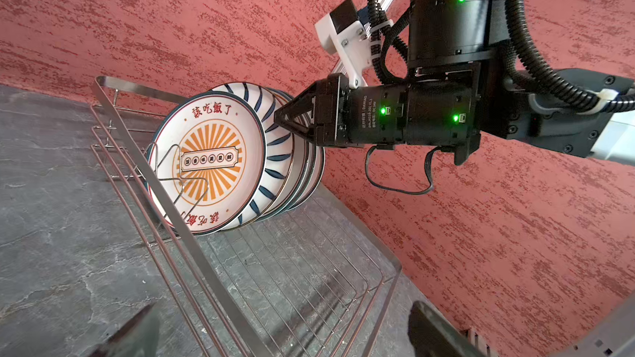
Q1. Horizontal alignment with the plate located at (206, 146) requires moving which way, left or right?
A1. Left, as far as I can tell.

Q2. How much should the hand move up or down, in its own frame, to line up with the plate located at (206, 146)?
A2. It's 3.3 centimeters down.

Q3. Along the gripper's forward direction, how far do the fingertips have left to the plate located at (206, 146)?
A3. Estimated 25.8 centimeters.

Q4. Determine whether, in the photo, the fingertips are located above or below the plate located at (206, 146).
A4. The fingertips appear below the plate located at (206, 146) in the photo.

